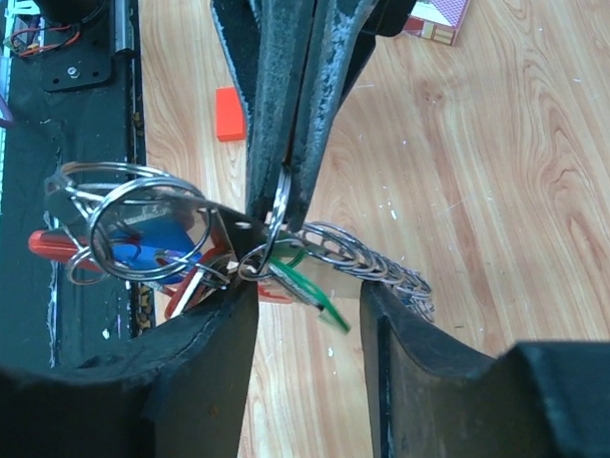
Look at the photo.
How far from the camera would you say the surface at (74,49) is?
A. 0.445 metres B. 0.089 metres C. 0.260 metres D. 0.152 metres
A. 0.445 metres
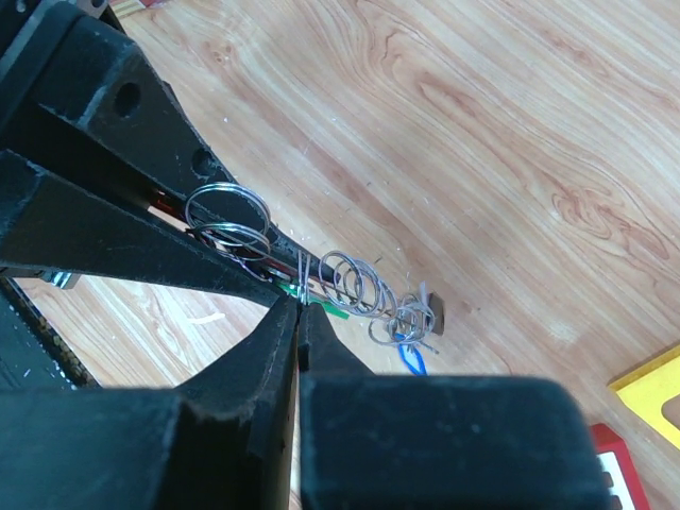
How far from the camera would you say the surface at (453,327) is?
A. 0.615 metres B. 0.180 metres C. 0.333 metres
C. 0.333 metres
